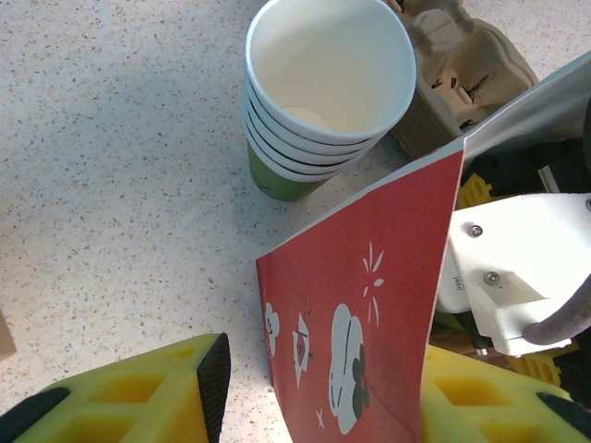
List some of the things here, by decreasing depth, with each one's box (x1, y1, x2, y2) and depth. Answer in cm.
1. brown cardboard piece: [387, 0, 537, 158]; 32.4 cm
2. white paper cup: [246, 0, 416, 145]; 23.7 cm
3. white paper cup: [243, 98, 369, 172]; 19.9 cm
4. white paper cup: [244, 78, 385, 158]; 18.2 cm

